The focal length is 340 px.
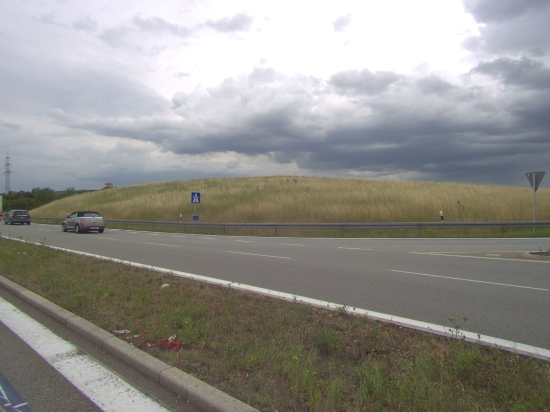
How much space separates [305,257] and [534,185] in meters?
15.2

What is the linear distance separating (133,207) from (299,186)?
2071 centimetres

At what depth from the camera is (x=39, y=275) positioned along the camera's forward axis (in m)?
7.65

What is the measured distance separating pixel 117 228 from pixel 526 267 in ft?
95.0

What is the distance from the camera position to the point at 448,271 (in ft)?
26.5

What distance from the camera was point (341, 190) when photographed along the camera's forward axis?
3765 centimetres

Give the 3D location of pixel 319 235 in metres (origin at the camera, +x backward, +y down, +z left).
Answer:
(-19.60, 1.61, -2.52)

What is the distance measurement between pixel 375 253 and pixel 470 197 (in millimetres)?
20864

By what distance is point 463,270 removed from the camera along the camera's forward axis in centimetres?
816

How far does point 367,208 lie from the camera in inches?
978

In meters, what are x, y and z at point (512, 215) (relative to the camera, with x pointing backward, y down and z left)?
(-22.31, 0.61, -15.07)

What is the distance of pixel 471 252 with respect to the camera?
37.6 feet

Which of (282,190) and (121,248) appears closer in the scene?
(121,248)

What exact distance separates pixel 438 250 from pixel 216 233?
48.3ft

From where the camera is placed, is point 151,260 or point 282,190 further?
point 282,190

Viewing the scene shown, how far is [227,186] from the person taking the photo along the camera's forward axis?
49.5 meters

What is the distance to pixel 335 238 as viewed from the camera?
61.3 ft

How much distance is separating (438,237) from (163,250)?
13370 millimetres

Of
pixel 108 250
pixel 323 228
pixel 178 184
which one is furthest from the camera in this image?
pixel 178 184

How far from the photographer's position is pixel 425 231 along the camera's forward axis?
20.8 m

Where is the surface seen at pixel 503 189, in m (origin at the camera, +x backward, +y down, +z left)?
(-34.93, -1.59, -22.71)

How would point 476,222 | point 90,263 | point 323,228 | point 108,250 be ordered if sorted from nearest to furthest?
point 90,263
point 108,250
point 323,228
point 476,222
